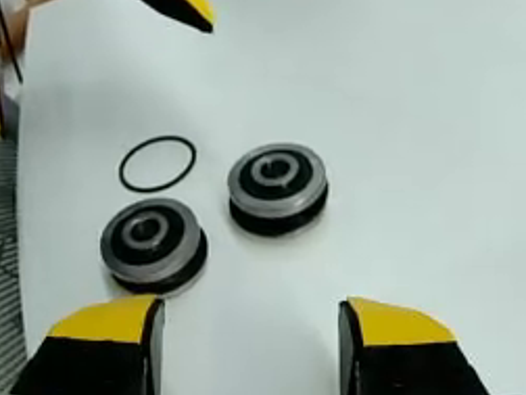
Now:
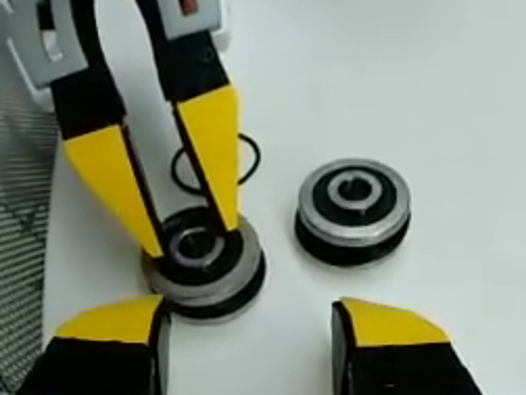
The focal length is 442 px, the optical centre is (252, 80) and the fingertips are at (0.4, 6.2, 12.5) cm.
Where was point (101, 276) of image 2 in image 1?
[72, 280]
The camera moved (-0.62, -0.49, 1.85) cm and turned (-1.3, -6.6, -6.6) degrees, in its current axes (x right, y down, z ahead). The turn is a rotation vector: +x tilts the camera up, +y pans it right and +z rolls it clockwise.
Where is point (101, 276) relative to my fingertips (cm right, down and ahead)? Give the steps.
In image 1: (72, 280)
Lens distortion: large, but it mostly cancels out here
With the camera's turn undone = (72, 280) rotated by (1.3, 6.6, 6.6) degrees = (110, 242)
Disparity in y = 242 - 276 = -34 px
Pixels from centre = 242 - 80 = 162 px
Depth = (focal length * move down - pixels from centre * move ahead) / disparity = (442 * (-0.49) - 162 * 1.85) / (-34) = (-216.58 - 299.7) / (-34) = -516.28 / (-34) = 15.2 cm
Right of the camera ~ -5.9 cm
Down from the camera ~ 7.6 cm
From the fingertips = (right, down, depth) - fingertips = (-5.9, 7.6, 15.2) - (0.4, 6.2, 12.5) = (-6.3, 1.4, 2.7) cm
Would closing now pinch that exact spot? no
